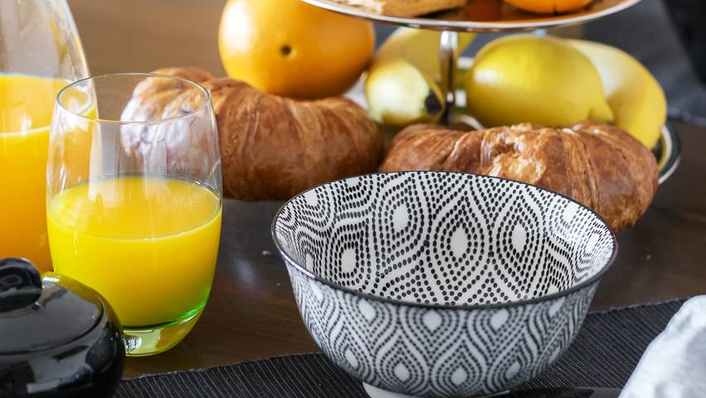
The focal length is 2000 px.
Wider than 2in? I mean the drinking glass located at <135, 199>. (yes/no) yes
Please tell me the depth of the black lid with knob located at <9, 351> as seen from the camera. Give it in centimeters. 84.6cm.
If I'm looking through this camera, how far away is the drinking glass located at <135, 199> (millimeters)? Around 916mm.
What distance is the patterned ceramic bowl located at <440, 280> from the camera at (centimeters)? Its depth is about 93.6cm.
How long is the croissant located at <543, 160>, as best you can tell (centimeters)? Estimated 13.1cm.
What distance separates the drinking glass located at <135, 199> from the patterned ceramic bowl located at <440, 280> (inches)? Close to 5.8in.
